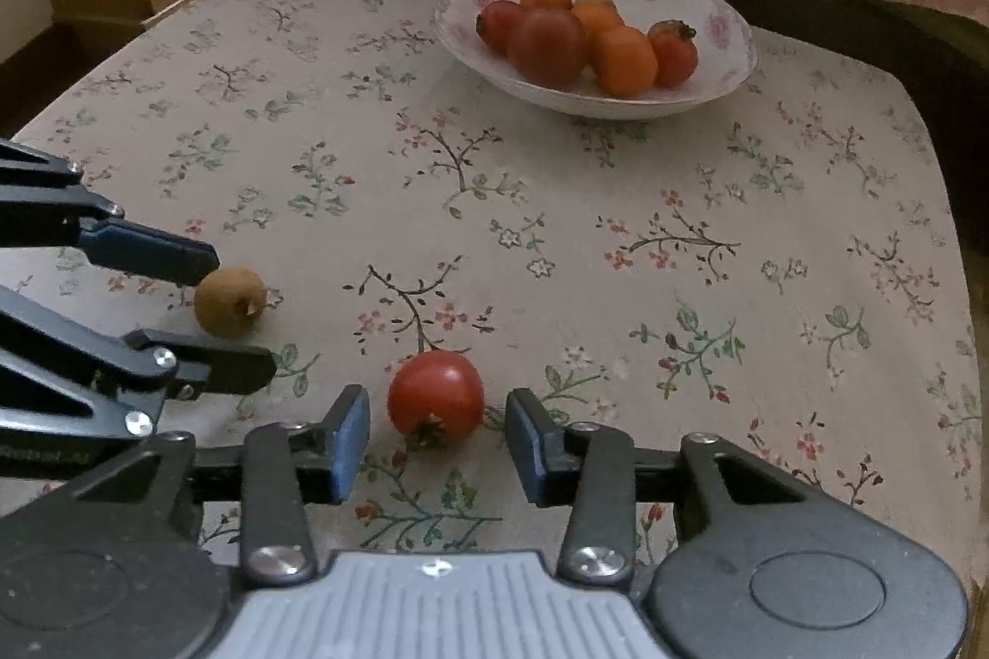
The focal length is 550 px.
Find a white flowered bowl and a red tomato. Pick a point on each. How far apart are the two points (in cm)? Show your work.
White flowered bowl: pixel (726, 56), depth ≈ 25.4 cm
Red tomato: pixel (435, 393), depth ≈ 13.5 cm
Offset across the image ≈ 22.1 cm
Depth offset = 25.4 - 13.5 = 11.9 cm
Distance = √(offset across the image² + depth offset²) = √(22.1² + 11.9²) = 25.1 cm
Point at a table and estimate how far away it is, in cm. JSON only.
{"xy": [723, 242], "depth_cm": 20.2}
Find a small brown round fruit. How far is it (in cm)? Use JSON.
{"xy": [229, 298], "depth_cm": 18.1}
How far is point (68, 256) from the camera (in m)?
0.230
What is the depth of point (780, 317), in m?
0.177
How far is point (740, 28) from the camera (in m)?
0.252
